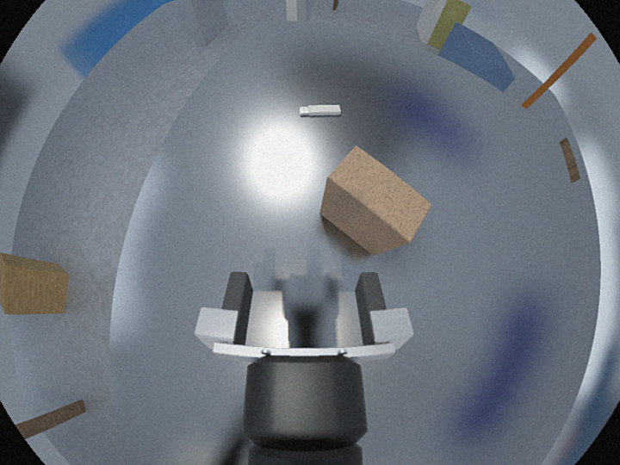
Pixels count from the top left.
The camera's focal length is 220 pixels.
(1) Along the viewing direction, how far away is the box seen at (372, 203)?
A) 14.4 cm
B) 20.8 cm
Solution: A) 14.4 cm
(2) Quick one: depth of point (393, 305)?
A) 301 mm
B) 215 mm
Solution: B) 215 mm
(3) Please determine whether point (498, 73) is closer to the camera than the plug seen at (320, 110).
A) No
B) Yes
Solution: A) No
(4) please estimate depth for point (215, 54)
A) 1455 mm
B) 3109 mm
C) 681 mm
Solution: A) 1455 mm
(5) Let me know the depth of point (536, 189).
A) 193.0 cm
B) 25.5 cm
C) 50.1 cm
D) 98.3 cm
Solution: B) 25.5 cm
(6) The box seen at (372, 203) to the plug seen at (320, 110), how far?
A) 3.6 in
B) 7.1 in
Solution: B) 7.1 in
